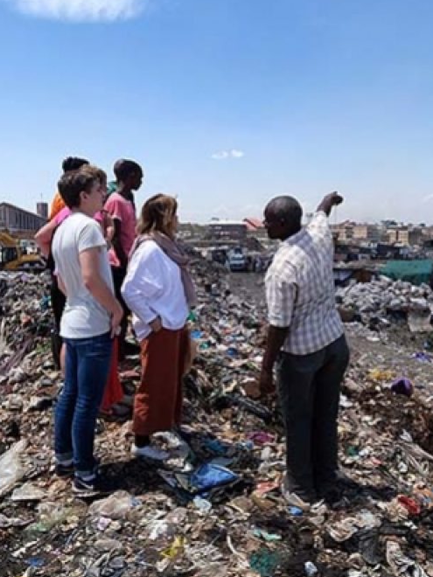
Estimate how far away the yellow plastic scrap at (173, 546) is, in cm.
236.1
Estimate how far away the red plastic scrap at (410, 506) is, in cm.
294.3
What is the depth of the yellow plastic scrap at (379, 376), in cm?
787.9
